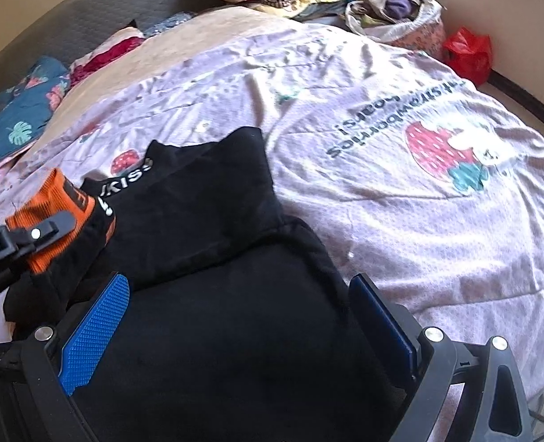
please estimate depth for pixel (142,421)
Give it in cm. It's 15.8 cm away.
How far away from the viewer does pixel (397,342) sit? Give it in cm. Its depth is about 7.3 cm.
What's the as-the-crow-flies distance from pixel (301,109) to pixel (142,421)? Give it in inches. My estimate is 15.7 in.
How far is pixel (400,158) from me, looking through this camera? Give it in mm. Depth: 268 mm.
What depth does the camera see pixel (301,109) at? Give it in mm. It's 355 mm away.
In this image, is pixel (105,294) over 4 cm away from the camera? yes
